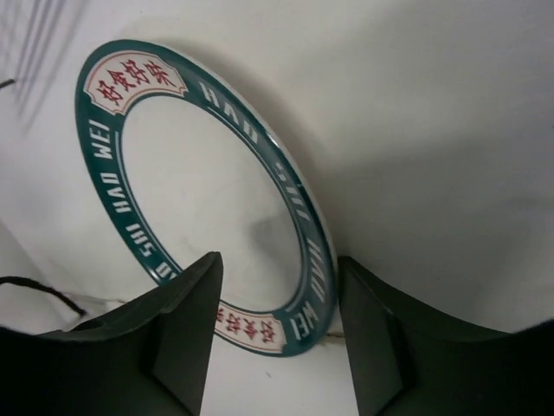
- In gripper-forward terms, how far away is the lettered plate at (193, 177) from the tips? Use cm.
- Approx. 4.4 cm.
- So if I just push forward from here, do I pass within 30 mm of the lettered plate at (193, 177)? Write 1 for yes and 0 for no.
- 0
